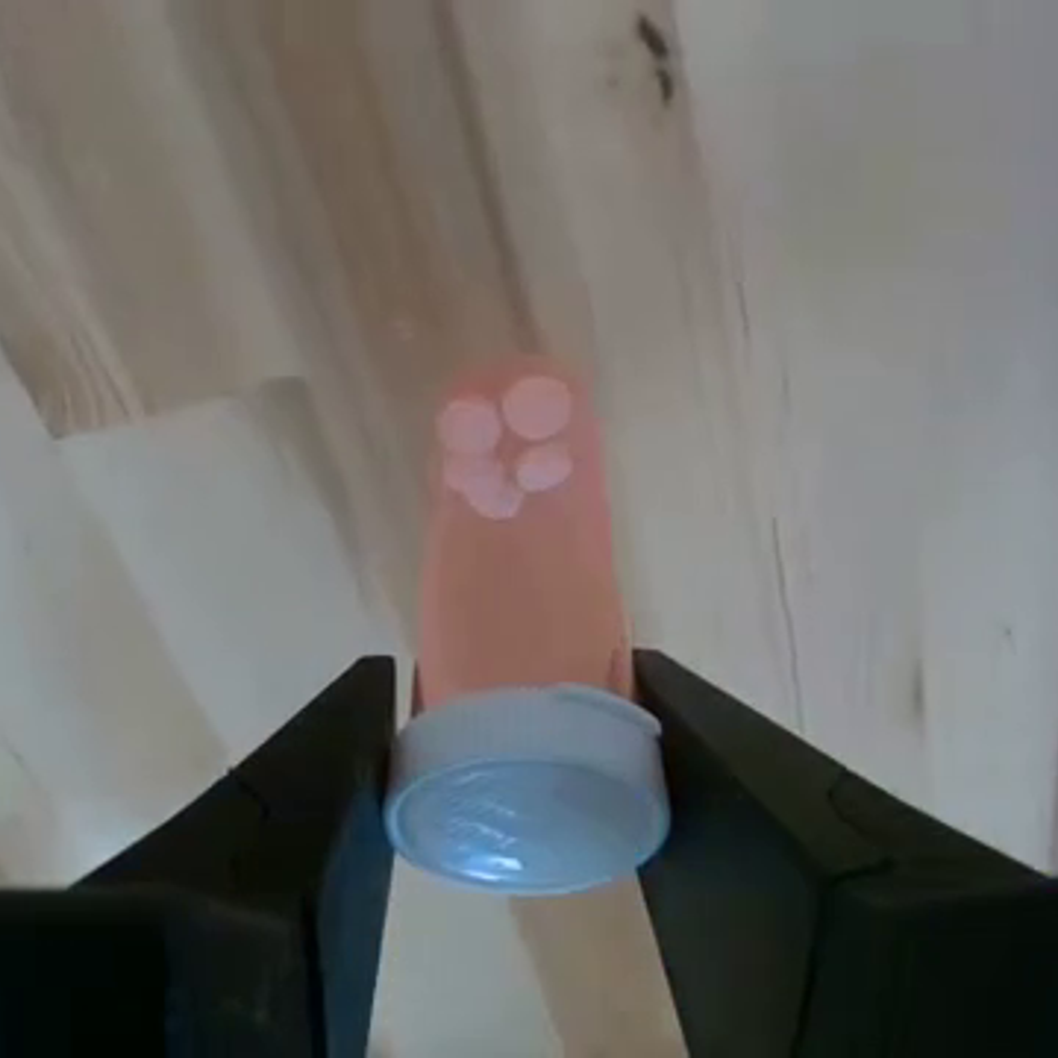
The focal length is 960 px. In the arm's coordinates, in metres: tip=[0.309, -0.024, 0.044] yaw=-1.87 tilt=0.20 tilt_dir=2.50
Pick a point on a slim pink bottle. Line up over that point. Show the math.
Slim pink bottle: pixel (518, 601)
Going straight down, the gripper lands at: (505, 694)
Gap right in the image ≈ 0.001 m
Gap up in the image ≈ 0.018 m
Image right, in the arm's axes = (cos(yaw), sin(yaw)) = (cos(-1.87), sin(-1.87)) = (-0.295, -0.956)
Image up, in the arm's axes = (-sin(yaw), cos(yaw)) = (0.956, -0.295)
Move = gap right · image right + gap up · image up = 0.001 · (-0.295, -0.956) + 0.018 · (0.956, -0.295) = (0.017, -0.006) m
Goal = tip + move = (0.309, -0.024) + (0.017, -0.006) = (0.326, -0.030) m
Distance to move = √(0.017² + (-0.006)²) = 0.018 m
Lined up to begin with (within 0.02 m)? 0.018 < 0.02, so yes
